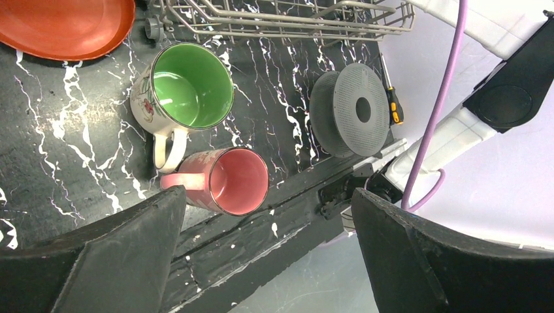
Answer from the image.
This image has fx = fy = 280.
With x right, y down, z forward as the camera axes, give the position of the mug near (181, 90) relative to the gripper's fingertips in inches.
-5.0, -4.6, 10.2
